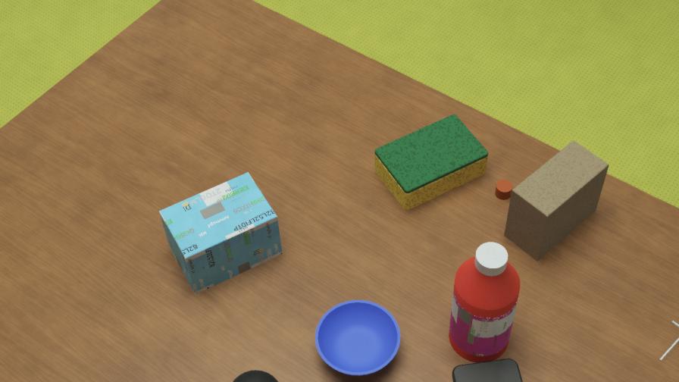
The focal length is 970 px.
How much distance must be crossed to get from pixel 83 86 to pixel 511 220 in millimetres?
593

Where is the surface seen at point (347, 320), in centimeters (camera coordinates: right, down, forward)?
(0.9, 13.8, 103.2)

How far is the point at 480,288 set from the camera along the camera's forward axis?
0.92 meters

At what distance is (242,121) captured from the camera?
1.23 metres

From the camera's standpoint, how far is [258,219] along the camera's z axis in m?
1.04

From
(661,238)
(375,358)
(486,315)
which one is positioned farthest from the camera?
(661,238)

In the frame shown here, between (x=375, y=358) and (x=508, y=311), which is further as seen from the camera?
(x=375, y=358)

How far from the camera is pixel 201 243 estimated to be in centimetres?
102.5

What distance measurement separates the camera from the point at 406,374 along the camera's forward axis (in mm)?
1003

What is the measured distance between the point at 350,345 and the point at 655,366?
31.6 cm

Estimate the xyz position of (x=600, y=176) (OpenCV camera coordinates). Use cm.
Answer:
(28.7, -1.5, 106.3)

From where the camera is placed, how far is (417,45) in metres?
2.23

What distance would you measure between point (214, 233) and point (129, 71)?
14.27 inches

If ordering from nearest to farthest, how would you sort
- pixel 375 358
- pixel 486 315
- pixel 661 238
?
pixel 486 315
pixel 375 358
pixel 661 238

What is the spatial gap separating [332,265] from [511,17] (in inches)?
53.24

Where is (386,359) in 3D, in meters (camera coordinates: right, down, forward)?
(0.048, 0.174, 0.996)

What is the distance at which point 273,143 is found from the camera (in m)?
1.21

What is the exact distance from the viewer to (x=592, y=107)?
209.4 cm

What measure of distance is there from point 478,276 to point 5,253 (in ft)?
1.82

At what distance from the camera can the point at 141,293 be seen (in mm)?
1075

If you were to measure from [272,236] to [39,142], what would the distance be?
0.36 meters

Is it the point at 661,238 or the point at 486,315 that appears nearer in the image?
the point at 486,315
